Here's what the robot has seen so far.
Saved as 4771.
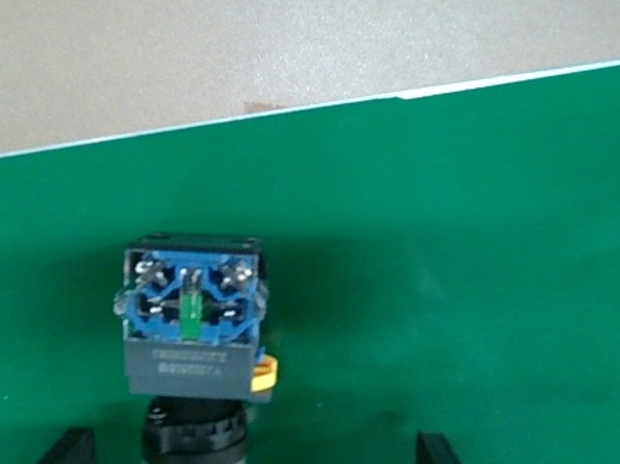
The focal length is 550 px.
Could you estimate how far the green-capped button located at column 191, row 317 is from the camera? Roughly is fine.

5 inches

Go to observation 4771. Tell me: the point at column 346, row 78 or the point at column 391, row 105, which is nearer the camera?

the point at column 391, row 105

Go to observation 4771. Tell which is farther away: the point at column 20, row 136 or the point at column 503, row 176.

the point at column 20, row 136

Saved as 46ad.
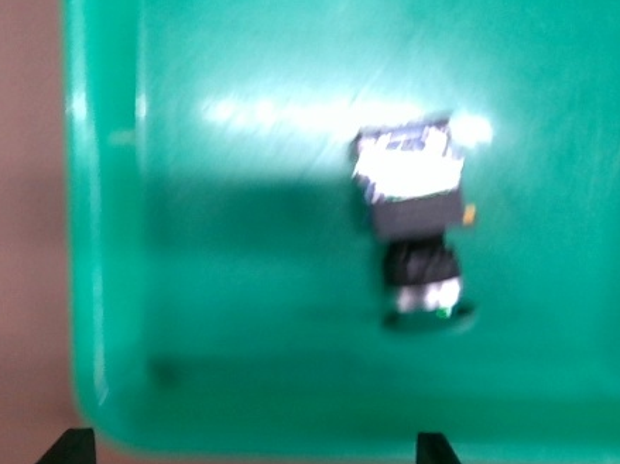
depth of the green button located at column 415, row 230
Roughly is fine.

8 inches

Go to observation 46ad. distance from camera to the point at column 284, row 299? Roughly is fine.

9 inches

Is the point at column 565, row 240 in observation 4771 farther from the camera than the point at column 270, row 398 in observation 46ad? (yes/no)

no

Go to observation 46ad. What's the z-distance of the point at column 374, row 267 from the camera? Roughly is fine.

9 inches

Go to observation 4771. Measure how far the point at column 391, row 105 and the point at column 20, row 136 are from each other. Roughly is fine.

6 inches

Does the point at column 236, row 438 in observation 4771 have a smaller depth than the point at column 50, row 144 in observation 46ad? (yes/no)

yes

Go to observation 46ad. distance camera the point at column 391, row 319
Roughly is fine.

9 inches

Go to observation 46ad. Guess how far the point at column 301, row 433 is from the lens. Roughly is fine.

8 inches

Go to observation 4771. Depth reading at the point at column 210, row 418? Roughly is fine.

6 inches

